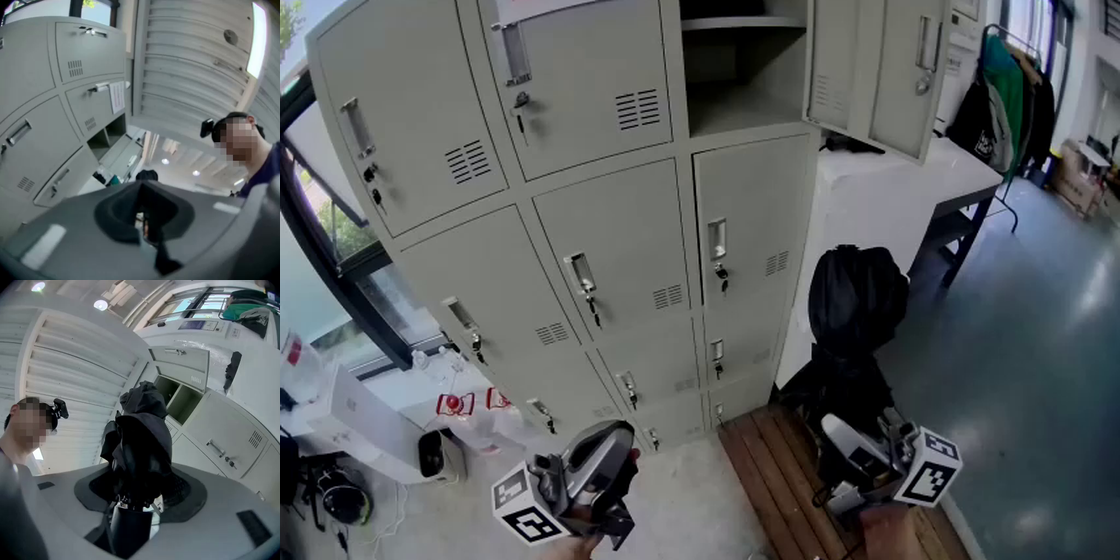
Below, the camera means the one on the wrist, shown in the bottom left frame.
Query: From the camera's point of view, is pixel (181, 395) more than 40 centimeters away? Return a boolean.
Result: true
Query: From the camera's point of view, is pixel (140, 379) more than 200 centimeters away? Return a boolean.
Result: false
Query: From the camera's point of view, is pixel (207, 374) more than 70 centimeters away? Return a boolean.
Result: false
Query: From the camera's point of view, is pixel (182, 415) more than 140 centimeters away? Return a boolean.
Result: false
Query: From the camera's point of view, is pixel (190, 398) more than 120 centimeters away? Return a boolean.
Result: false
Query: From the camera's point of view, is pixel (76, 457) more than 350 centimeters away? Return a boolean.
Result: false
